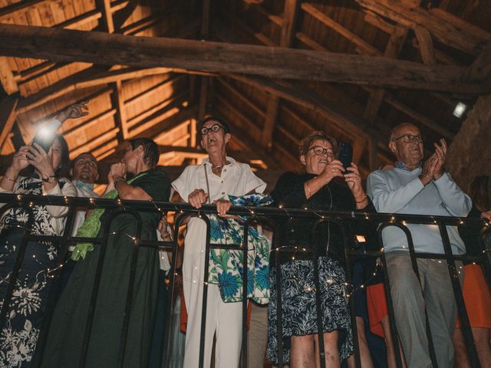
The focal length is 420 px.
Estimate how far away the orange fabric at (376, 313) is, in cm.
232.8
